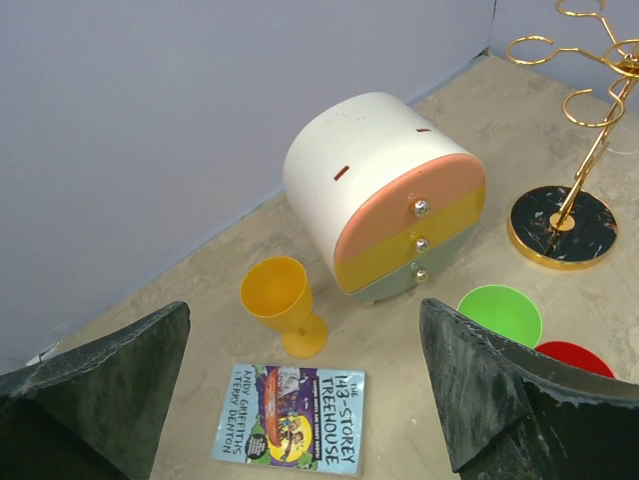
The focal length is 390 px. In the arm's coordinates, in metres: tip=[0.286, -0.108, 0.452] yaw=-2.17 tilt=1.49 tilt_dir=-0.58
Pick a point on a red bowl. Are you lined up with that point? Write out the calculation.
Red bowl: at (571, 354)
Where the gripper would land, going straight down: (384, 467)
Error right in the picture ≈ 0.198 m
Error up in the picture ≈ 0.068 m
Picture right, in the arm's axes = (cos(yaw), sin(yaw)) = (cos(-2.17), sin(-2.17)) = (-0.564, -0.826)
Picture up, in the arm's axes = (-sin(yaw), cos(yaw)) = (0.826, -0.564)
Move = error right × picture right + error up × picture up = 0.198 × (-0.564, -0.826) + 0.068 × (0.826, -0.564) = (-0.056, -0.202) m
Target = tip + move = (0.286, -0.108) + (-0.056, -0.202) = (0.230, -0.310) m
Distance to move = √((-0.056)² + (-0.202)²) = 0.210 m
Lined up (within 0.02 m)? 0.210 ≥ 0.02, so no
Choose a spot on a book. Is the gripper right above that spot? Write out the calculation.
Book: at (290, 417)
Where the gripper would land, going straight down: (384, 467)
Error right in the picture ≈ -0.121 m
Error up in the picture ≈ 0.062 m
Picture right, in the arm's axes = (cos(yaw), sin(yaw)) = (cos(-2.17), sin(-2.17)) = (-0.564, -0.826)
Picture up, in the arm's axes = (-sin(yaw), cos(yaw)) = (0.826, -0.564)
Move = error right × picture right + error up × picture up = -0.121 × (-0.564, -0.826) + 0.062 × (0.826, -0.564) = (0.119, 0.065) m
Target = tip + move = (0.286, -0.108) + (0.119, 0.065) = (0.405, -0.043) m
Distance to move = √(0.119² + 0.065²) = 0.136 m
Lined up (within 0.02 m)? 0.136 ≥ 0.02, so no
